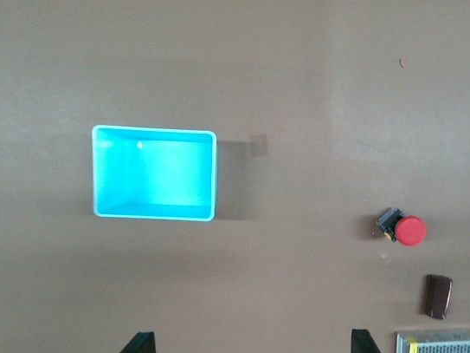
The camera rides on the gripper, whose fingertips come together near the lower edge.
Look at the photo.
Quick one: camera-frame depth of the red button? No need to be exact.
419 mm
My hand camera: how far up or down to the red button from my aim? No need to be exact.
20 mm up
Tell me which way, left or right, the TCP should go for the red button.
Right
